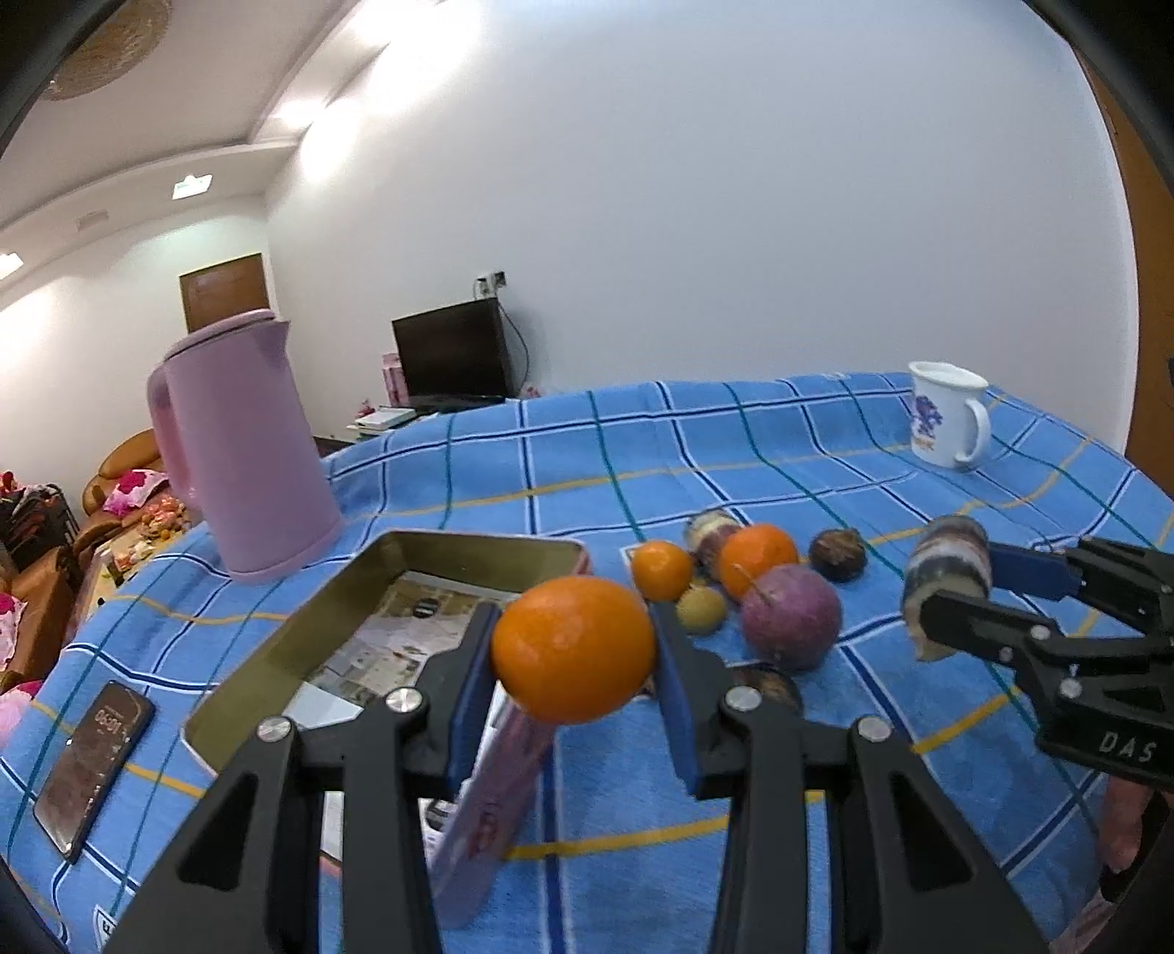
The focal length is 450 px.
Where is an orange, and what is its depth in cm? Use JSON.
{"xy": [572, 650], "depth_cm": 9.0}
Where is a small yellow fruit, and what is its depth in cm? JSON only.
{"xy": [703, 607], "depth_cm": 22.4}
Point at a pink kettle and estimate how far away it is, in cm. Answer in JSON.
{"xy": [238, 452], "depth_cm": 29.3}
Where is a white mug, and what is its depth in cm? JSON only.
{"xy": [952, 422], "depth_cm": 32.9}
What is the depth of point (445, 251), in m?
1.866
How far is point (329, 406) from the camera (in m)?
3.241
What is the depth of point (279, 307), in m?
3.239
